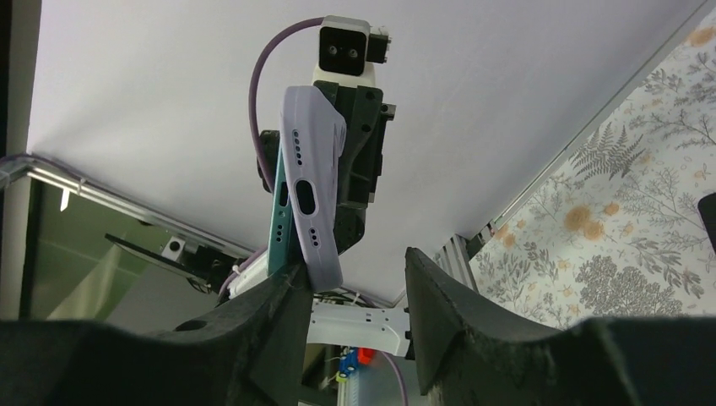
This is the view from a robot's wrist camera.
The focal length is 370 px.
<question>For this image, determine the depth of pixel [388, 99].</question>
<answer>70.0 cm</answer>
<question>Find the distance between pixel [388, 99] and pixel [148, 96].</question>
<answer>46.8 cm</answer>
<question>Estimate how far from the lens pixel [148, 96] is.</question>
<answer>70.5 cm</answer>
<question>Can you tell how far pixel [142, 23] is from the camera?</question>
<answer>63.3 cm</answer>
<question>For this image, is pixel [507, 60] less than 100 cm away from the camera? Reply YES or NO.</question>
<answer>YES</answer>
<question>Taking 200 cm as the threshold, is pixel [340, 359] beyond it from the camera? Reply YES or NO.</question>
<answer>NO</answer>
